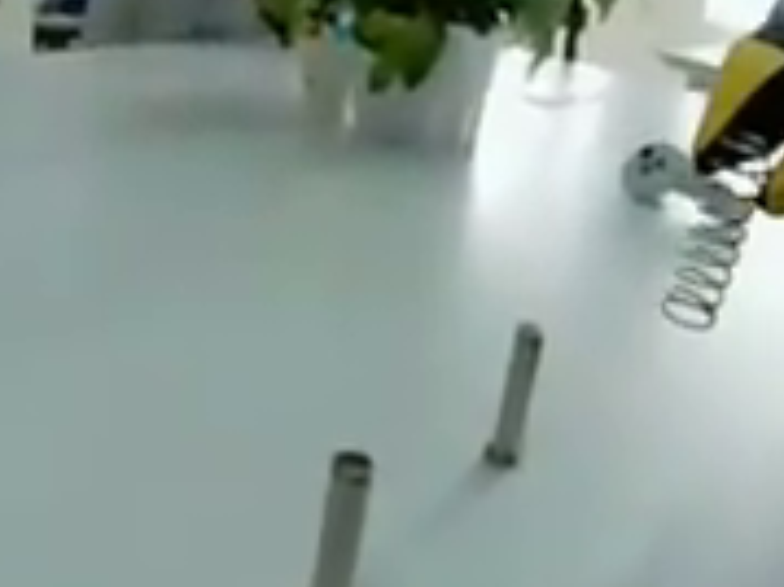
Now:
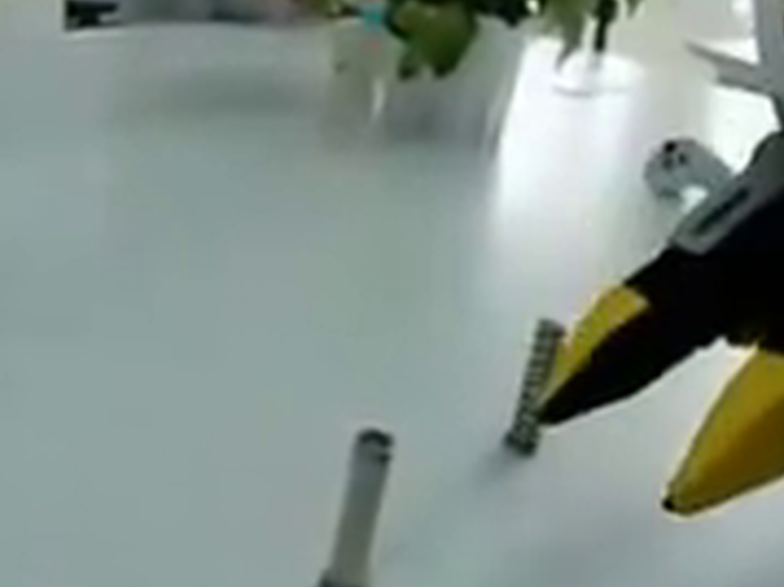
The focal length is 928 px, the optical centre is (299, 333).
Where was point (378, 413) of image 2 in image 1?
[355, 435]
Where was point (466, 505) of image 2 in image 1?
[449, 527]
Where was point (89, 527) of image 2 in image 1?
[56, 564]
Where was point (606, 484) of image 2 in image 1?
[593, 498]
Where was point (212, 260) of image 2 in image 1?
[181, 282]
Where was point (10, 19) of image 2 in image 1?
out of view
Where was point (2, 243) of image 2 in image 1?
out of view
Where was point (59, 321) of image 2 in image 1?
[24, 349]
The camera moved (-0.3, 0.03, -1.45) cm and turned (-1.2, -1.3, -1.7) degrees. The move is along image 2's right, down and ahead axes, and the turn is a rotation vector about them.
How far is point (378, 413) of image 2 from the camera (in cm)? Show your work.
In image 1: (355, 435)
Lens distortion: small
Without the rotation = (355, 435) rotated by (1.2, 1.3, 1.7) degrees = (373, 417)
Disparity in x = 373 − 378 = -5 px, too small to triangulate
Estimated depth ≈ 39.8 cm
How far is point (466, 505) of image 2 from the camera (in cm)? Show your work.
In image 1: (449, 527)
Lens distortion: small
Without the rotation = (449, 527) rotated by (1.2, 1.3, 1.7) degrees = (464, 512)
Disparity in y = 512 − 505 = 7 px, too small to triangulate
Estimated depth ≈ 34.2 cm
